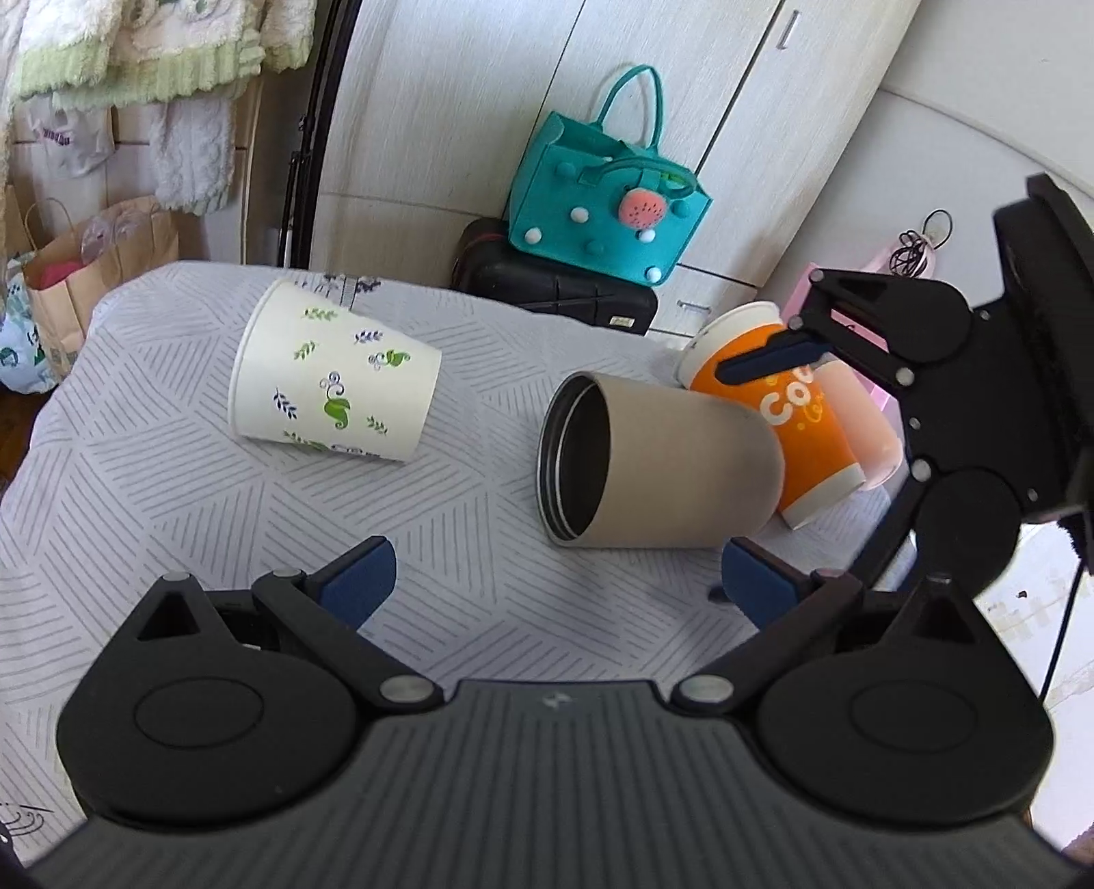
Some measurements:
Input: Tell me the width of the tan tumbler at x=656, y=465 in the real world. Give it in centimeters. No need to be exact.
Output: 7
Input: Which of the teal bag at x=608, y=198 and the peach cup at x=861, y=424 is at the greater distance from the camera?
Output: teal bag
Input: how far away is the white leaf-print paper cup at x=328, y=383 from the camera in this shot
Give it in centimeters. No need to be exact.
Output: 18
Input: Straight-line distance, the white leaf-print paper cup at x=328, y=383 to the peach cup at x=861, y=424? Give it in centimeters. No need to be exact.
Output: 36
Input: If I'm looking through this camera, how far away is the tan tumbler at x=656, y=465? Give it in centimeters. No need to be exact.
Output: 20
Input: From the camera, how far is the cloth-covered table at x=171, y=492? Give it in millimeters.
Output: 167
